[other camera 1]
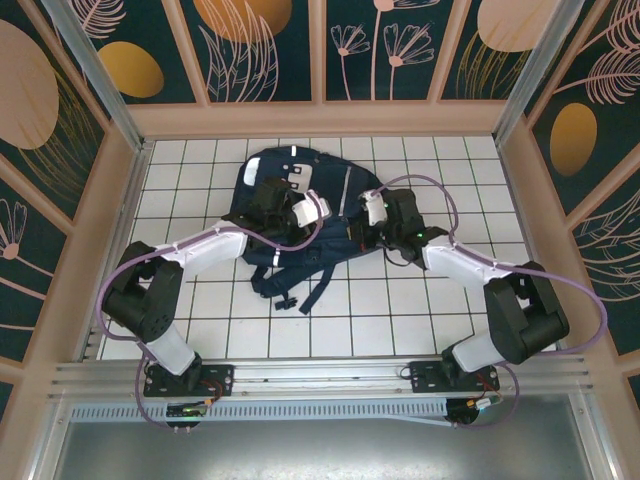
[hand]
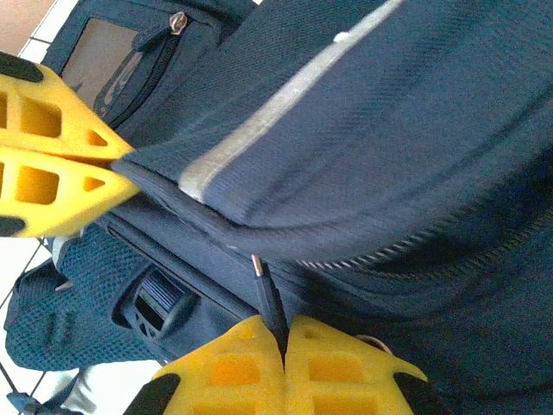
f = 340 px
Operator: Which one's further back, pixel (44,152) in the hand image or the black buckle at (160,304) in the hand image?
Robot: the black buckle at (160,304) in the hand image
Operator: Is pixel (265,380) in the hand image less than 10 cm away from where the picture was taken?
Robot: yes
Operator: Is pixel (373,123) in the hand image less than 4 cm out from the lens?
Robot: no
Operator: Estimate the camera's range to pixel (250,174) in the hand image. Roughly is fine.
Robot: 7 cm
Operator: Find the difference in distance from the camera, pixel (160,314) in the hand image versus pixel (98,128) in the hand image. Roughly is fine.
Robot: 6 cm
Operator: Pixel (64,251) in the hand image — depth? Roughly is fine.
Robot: 22 cm
